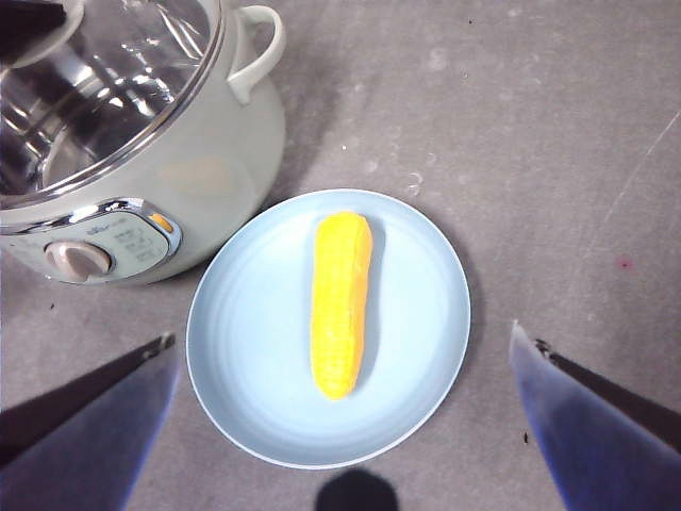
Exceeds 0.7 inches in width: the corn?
yes

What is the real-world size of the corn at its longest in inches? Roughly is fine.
5

